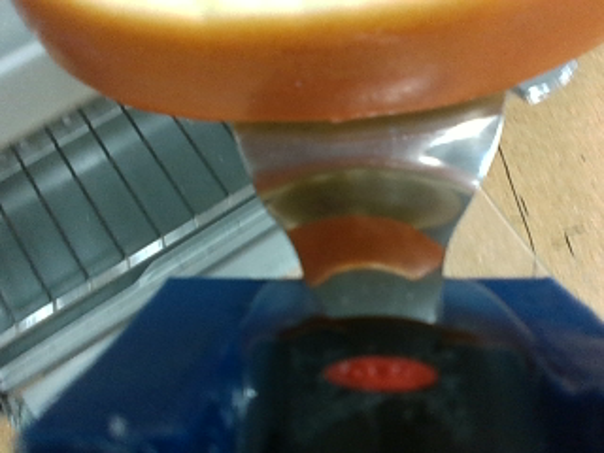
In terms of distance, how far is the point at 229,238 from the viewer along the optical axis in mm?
308

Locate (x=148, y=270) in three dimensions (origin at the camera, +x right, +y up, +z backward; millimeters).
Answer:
(-83, -23, -294)

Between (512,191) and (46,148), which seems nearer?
(46,148)

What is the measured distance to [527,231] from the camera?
397 millimetres

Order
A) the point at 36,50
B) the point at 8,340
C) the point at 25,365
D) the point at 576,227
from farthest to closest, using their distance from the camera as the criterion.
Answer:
the point at 576,227, the point at 25,365, the point at 8,340, the point at 36,50

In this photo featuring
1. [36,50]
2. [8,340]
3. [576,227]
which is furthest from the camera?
[576,227]

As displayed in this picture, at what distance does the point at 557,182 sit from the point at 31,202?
1.093 feet

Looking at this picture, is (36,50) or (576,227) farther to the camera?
(576,227)

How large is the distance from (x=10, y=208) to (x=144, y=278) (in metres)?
0.069

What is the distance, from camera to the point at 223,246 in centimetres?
30.9

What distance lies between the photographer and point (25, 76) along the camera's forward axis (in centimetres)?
16.8

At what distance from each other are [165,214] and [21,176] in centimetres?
7.0

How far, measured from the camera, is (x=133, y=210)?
263 millimetres

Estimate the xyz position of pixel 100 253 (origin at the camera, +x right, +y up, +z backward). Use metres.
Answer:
(-0.094, -0.013, -0.258)

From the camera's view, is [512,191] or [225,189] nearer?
[225,189]

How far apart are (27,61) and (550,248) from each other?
338mm

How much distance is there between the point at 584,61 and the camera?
43.9cm

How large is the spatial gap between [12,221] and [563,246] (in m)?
0.332

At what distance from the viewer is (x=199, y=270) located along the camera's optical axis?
311 millimetres

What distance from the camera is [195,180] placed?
268mm

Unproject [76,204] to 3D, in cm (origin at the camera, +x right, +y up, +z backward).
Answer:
(-10.7, 0.9, -26.5)

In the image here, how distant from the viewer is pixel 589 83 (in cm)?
43.2

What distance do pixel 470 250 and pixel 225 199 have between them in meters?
0.197
